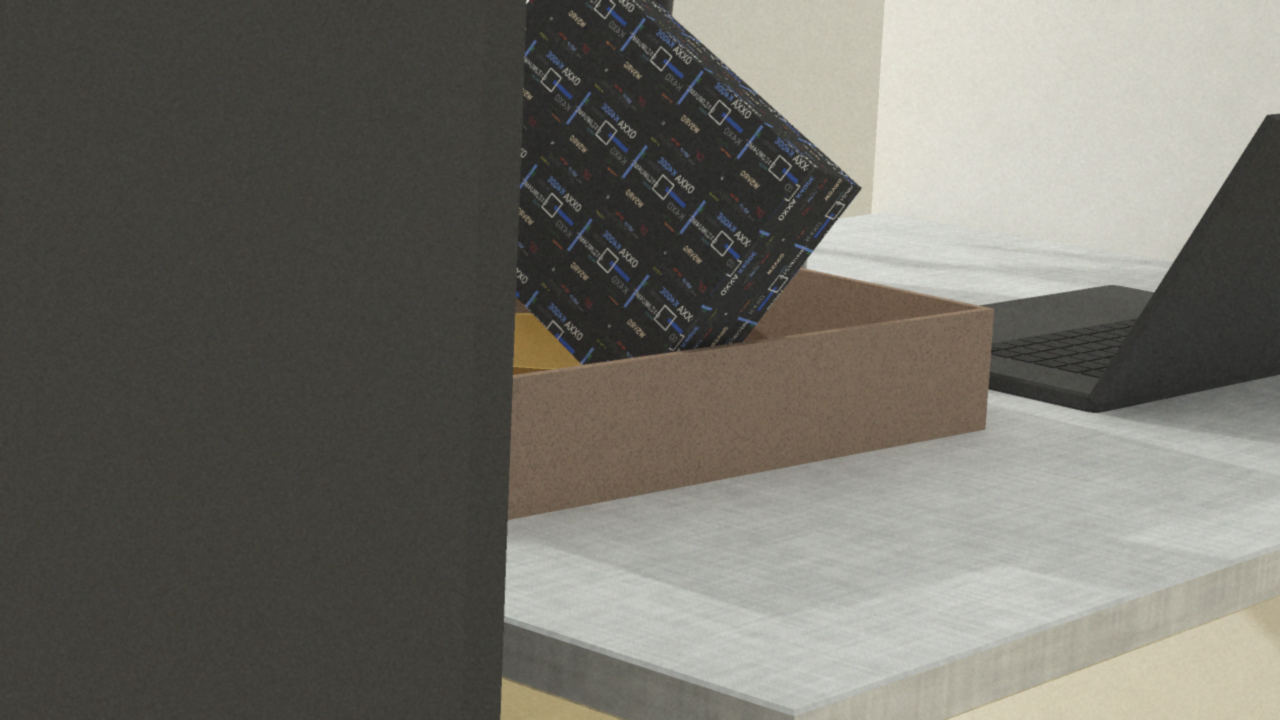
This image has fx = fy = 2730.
Q1. Let me know the depth of the laptop at (x=1182, y=322).
A1. Its depth is about 1.71 m.

Q2. Work out whether the spot at (x=790, y=592) or the spot at (x=771, y=287) is the more distant one.
A2. Probably the spot at (x=771, y=287).

Q3. the box at (x=656, y=186) further than 3 m from cam
True or false?
A3. false

Q4. Determine the distance from the box at (x=656, y=186) to the laptop at (x=1182, y=322).
A4. The distance is about 0.40 m.

Q5. What's the camera depth reading for the spot at (x=707, y=330)?
A5. The spot at (x=707, y=330) sits about 1.49 m away.

Q6. Is the camera closer to the spot at (x=704, y=355) than to the spot at (x=0, y=394)? True or false?
A6. false

